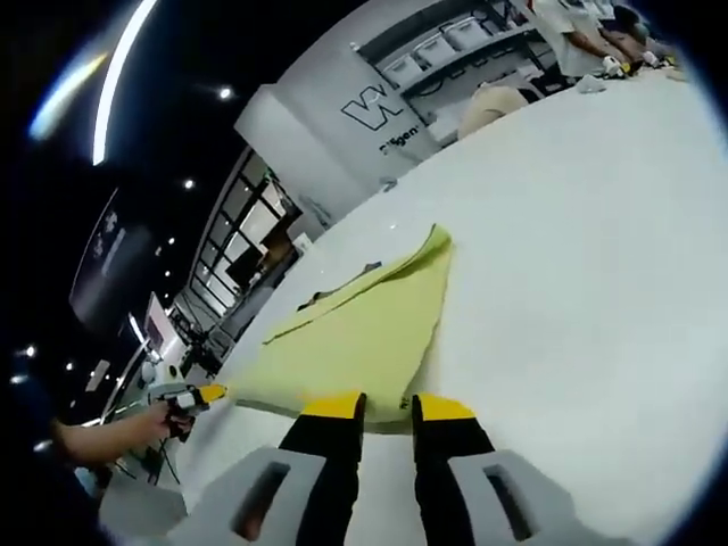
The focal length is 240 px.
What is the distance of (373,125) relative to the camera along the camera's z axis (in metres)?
2.179

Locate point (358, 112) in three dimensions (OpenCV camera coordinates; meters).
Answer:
(-0.210, -1.864, 2.100)

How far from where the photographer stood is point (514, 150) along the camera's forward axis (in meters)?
0.317

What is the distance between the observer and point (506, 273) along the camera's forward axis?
0.155 metres

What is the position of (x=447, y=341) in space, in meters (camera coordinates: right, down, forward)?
(0.045, 0.037, 0.150)

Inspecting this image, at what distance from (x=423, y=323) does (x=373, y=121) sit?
8.718 feet

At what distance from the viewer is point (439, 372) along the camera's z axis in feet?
0.444

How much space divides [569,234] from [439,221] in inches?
7.61

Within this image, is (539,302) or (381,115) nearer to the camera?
(539,302)

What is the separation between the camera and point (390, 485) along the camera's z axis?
9.2cm

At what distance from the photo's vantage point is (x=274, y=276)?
2211mm

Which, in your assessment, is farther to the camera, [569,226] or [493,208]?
[493,208]

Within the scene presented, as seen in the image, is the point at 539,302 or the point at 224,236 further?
the point at 224,236

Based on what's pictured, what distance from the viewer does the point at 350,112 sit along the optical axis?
2110 mm

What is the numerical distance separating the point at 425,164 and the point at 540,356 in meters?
0.840

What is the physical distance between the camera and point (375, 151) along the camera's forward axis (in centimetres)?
236.6

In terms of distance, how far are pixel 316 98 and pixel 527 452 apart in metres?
3.026
